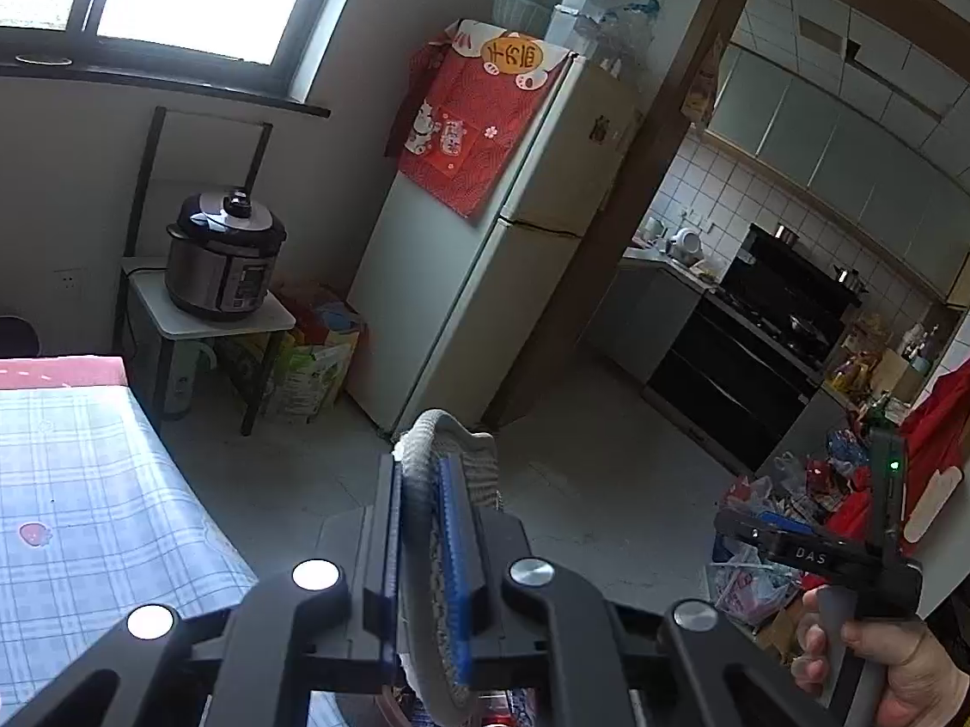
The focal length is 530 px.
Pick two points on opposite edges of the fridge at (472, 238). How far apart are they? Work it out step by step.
Actual size ≈ 65.2 cm
Edge pixels: (389, 191), (556, 286)
Size in pixels = sqrt((556 - 389)^2 + (286 - 191)^2) = 192 px
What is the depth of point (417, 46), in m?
1.57
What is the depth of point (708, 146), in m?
3.14
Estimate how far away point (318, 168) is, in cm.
163.8
